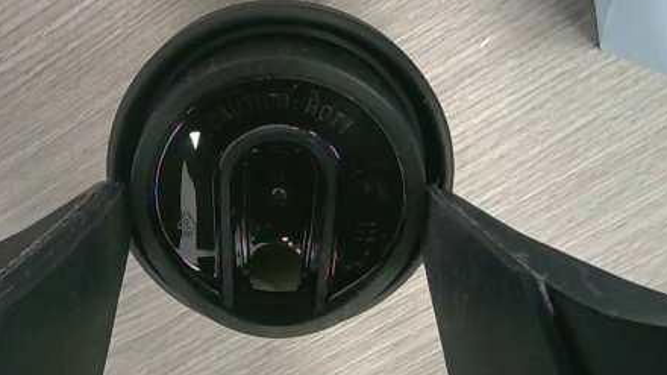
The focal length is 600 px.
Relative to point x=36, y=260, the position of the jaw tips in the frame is higher.
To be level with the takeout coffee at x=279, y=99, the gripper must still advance 0.3 in.
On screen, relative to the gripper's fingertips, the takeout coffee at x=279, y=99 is higher.
